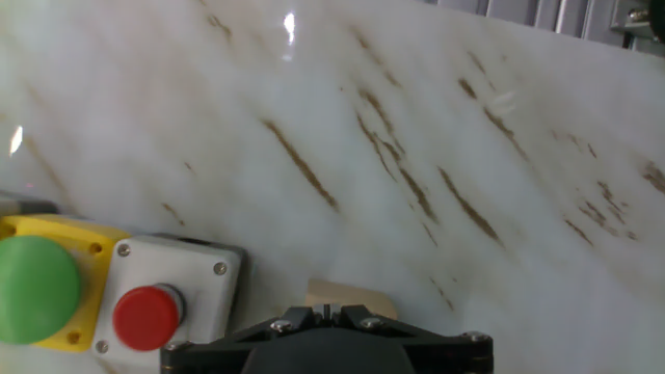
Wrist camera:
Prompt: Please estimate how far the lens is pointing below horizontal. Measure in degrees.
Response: Approx. 87 deg.

